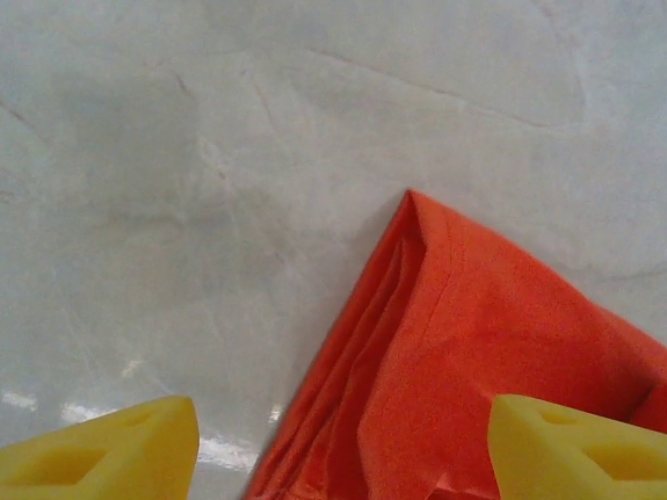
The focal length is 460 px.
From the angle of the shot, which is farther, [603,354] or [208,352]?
[603,354]

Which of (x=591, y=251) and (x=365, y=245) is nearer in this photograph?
(x=365, y=245)

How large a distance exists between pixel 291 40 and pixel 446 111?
5.9 cm

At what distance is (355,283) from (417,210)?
0.034m

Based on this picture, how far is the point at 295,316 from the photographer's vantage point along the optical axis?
6.14 inches

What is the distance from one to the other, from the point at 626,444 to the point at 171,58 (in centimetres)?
13.3

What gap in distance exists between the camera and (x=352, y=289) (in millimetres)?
162

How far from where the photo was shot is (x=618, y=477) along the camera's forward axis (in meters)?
0.072

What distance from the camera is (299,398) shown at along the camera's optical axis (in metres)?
0.161

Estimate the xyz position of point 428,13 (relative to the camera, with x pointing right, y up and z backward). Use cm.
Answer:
(3.1, 7.8, -14.8)

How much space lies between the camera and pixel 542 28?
166mm

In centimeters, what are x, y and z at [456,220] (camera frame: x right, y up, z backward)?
(4.5, 1.1, -16.8)

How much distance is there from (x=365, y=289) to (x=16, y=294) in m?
0.104

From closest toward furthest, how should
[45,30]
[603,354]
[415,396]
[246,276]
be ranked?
[45,30], [246,276], [415,396], [603,354]

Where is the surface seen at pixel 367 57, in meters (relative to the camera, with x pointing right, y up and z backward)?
(0.011, 0.061, -0.144)

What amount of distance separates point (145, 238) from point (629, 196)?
20.5 centimetres

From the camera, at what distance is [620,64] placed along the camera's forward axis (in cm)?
18.4

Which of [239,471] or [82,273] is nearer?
[82,273]

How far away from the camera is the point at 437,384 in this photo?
185mm

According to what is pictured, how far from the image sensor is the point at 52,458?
71 millimetres

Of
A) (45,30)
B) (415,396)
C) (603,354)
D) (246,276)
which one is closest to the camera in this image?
(45,30)

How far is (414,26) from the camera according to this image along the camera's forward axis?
0.147 metres

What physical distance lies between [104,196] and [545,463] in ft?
0.396
